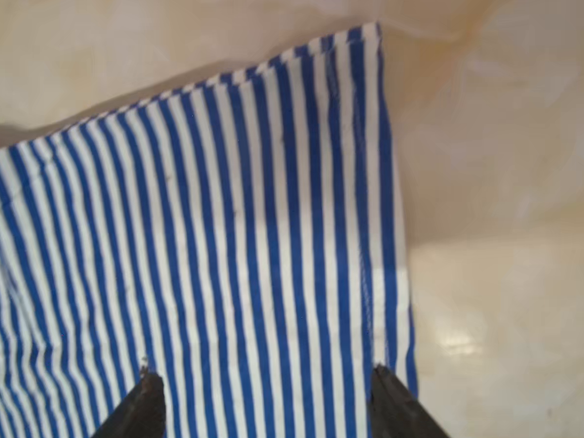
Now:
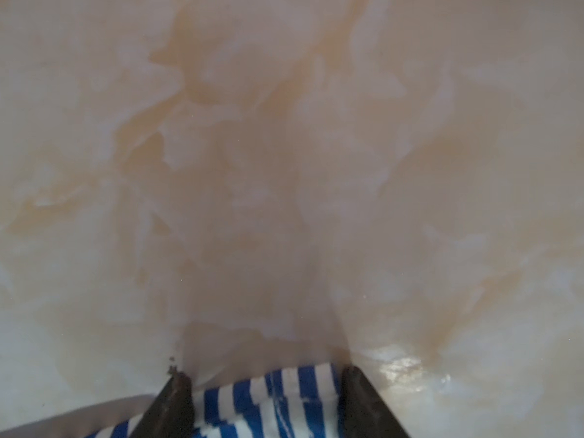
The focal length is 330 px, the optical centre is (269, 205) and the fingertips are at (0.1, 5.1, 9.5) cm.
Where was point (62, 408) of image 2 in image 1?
[162, 76]
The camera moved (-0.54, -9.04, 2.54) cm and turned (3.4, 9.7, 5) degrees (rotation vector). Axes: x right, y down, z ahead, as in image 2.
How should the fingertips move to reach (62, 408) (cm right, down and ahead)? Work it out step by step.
Same point in image 1: (162, 76)
Lens distortion: small
With the camera's turn undone = (162, 76) rotated by (-3.4, -9.7, -5) degrees = (88, 102)
Disparity in y = 102 - 408 = -306 px
Pixels from centre = 102 - 205 = -103 px
Depth = (focal length × move down - pixels from centre × move ahead) / disparity = (330 × (-9.04) - (-103) × 2.54) / (-306) = (-2983.2 - (-261.62)) / (-306) = -2721.58 / (-306) = 8.9 cm
Right of the camera ≈ -5.6 cm
Down from the camera ≈ 5.1 cm
From the fingertips = (right, down, depth) - fingertips = (-5.6, 5.1, 8.9) - (0.1, 5.1, 9.5) = (-5.7, 0.0, -0.6) cm
Is that point where the fingertips would close? no
